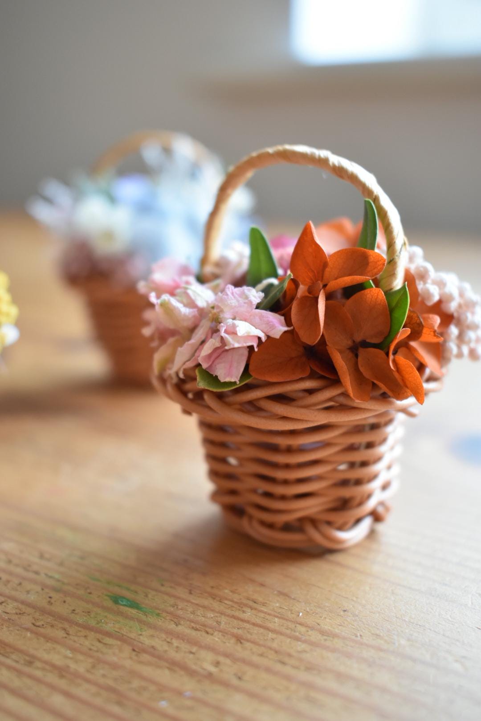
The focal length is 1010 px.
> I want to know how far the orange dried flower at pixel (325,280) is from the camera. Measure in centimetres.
The estimated depth of the orange dried flower at pixel (325,280) from the camera is 19.5 centimetres.
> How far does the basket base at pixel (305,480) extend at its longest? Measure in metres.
End to end, the basket base at pixel (305,480) spans about 0.038 metres.
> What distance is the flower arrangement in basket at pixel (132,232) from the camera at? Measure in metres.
Looking through the camera, the flower arrangement in basket at pixel (132,232) is about 0.302 metres away.
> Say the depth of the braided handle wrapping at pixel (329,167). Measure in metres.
The range from the camera to the braided handle wrapping at pixel (329,167) is 0.199 metres.
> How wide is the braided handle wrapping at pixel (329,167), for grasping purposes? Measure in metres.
The braided handle wrapping at pixel (329,167) has a width of 0.036 metres.
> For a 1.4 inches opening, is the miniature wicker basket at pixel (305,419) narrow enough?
No.
